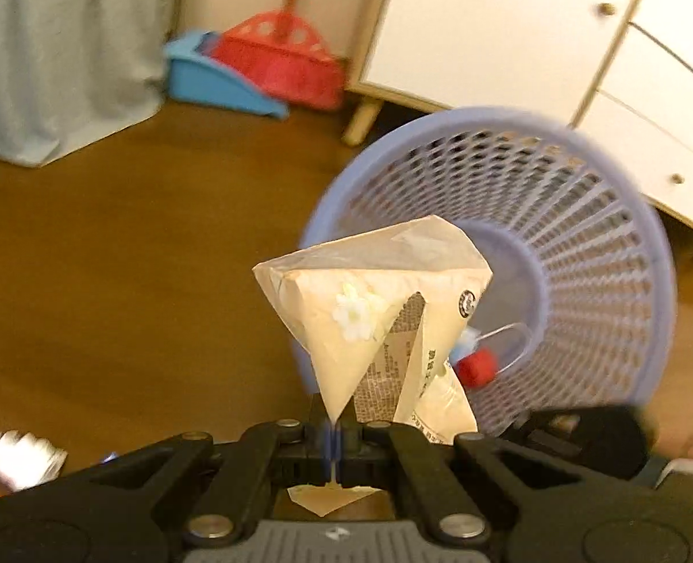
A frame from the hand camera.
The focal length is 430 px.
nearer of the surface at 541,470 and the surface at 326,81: the surface at 541,470
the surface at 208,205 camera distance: 52.9 centimeters
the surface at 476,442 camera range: 9.0 centimeters
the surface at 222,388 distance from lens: 36.1 centimeters
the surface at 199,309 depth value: 41.4 centimeters
